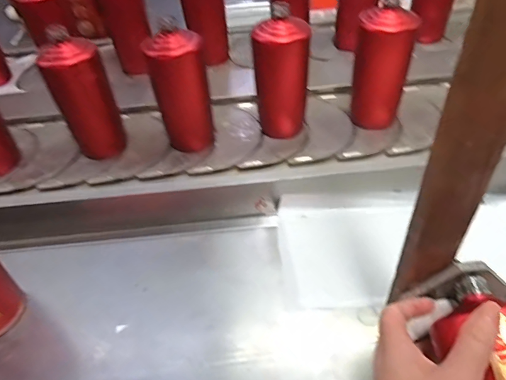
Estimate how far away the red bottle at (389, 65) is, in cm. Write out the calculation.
Edge pixels: (393, 5), (361, 128)
Actual size ~ 19.1 cm
Size in the image = sqrt((393 - 361)**2 + (128 - 5)**2) = 127 px
Focal length ~ 400 px
Distance = focal length * actual size / size in the image = 400 * 19.1 / 127 = 60.2 cm
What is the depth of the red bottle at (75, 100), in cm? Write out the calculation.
Edge pixels: (51, 24), (114, 156)
Actual size ~ 21.7 cm
Size in the image = sqrt((114 - 51)**2 + (156 - 24)**2) = 146 px
Distance = focal length * actual size / size in the image = 400 * 21.7 / 146 = 59.5 cm
